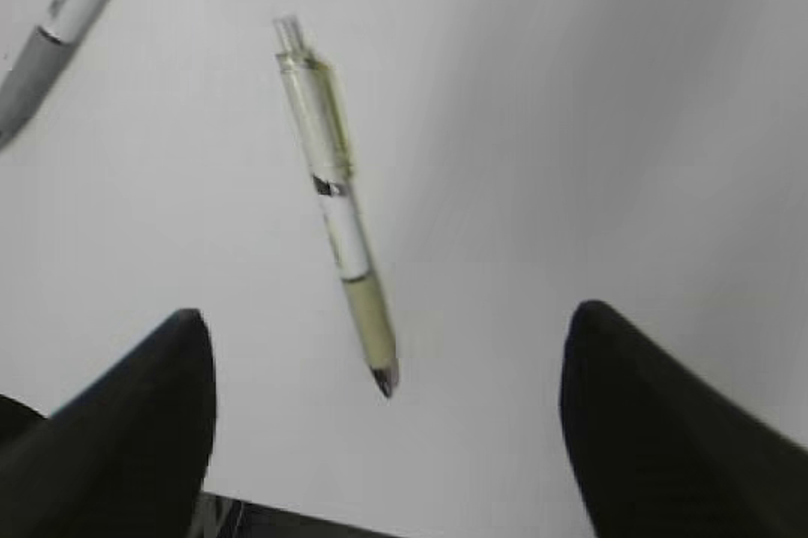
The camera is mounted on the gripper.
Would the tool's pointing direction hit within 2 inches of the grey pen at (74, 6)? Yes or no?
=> No
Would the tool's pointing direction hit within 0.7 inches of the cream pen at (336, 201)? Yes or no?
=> No
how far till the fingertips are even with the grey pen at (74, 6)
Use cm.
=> 14
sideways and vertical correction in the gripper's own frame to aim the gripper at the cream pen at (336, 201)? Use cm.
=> 2 to the left, 3 down
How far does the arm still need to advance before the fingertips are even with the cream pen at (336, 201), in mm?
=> 137
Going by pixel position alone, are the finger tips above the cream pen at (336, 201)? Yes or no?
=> No
